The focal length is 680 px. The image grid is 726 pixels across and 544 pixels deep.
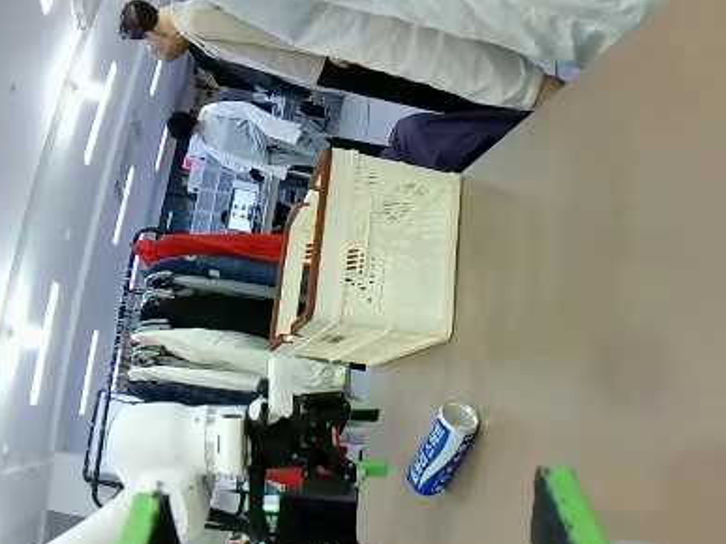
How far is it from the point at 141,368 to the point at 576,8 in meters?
1.855

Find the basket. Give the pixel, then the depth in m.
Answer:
(370,261), 0.908 m

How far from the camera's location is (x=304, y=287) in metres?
1.021

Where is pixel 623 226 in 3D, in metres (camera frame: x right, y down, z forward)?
(0.231, -0.041, 0.569)

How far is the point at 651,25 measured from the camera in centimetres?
55.8

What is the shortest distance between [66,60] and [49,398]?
285.6 cm

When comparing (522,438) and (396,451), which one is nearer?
(522,438)

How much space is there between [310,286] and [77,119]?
5165 millimetres

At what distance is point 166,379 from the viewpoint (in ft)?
7.043

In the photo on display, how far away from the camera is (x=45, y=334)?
5.137m

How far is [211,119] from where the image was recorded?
4730mm

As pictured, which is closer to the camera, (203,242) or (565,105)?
(565,105)

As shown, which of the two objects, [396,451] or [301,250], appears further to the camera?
[301,250]

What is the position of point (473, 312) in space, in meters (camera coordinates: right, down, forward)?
(0.143, 0.052, 0.864)

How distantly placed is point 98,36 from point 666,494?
5719mm

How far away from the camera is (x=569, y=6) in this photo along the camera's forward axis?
0.646 meters

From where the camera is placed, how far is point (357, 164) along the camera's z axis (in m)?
0.920

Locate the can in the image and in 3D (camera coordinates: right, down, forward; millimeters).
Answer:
[443, 449], at (97, 212, 789)

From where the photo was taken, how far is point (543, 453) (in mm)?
637
